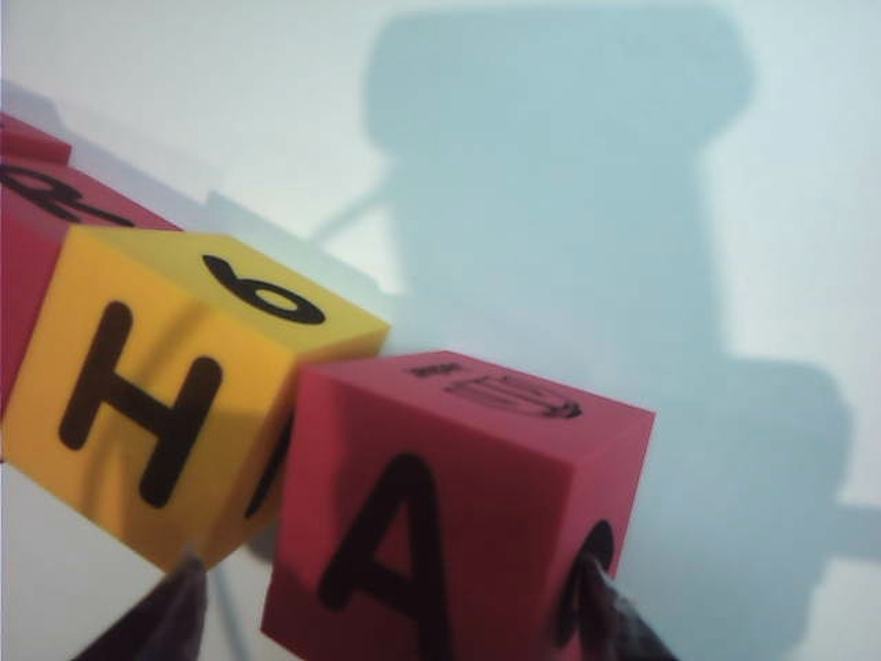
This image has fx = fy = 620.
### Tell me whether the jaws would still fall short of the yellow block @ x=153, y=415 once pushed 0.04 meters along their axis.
No

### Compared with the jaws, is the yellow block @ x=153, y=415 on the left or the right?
Left

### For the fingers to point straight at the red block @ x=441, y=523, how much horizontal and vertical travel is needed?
0.008 meters right, then 0.008 meters up

